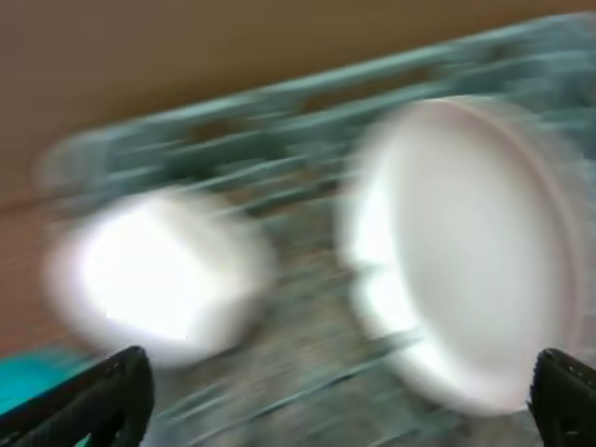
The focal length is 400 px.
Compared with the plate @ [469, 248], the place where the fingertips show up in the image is lower.
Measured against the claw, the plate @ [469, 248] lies right.
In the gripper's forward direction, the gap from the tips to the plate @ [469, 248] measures 165 millimeters.
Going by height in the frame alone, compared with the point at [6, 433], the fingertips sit higher.
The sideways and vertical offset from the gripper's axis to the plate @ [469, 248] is 84 millimeters right and 57 millimeters down.
